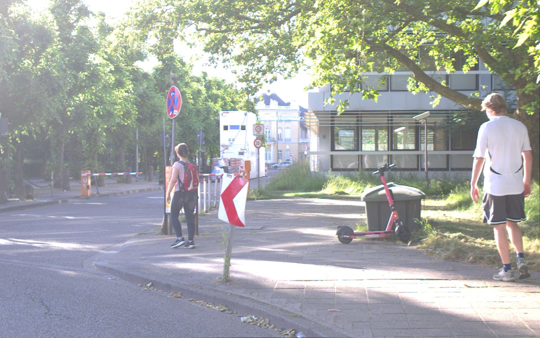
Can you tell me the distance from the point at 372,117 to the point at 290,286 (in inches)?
1416

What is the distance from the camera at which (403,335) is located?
24.4 ft

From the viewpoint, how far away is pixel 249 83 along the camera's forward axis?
35.2 m

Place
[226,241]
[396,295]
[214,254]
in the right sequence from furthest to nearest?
[226,241]
[214,254]
[396,295]

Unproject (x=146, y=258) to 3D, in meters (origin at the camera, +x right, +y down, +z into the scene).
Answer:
(-1.77, 1.33, 14.00)

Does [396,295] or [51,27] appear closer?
[396,295]

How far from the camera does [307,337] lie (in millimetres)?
7682

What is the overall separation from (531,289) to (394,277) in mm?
1616

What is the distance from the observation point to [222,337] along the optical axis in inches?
314

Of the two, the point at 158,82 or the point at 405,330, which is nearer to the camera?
the point at 405,330

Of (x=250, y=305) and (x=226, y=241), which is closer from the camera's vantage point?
(x=250, y=305)

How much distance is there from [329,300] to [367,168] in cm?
3614

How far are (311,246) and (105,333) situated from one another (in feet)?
23.8

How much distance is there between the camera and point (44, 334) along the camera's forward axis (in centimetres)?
813

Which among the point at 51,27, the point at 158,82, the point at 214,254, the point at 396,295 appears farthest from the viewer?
the point at 158,82

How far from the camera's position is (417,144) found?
45.5 m

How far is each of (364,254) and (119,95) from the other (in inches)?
1447

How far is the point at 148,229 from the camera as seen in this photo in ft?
67.3

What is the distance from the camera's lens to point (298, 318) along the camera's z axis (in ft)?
26.9

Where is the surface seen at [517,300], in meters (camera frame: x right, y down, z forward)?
(2.30, 1.24, 8.90)

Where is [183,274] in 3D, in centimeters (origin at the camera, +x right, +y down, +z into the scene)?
(-99, 126, 1123)

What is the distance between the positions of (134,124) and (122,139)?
6.70ft

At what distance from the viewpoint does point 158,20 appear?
26.8 metres
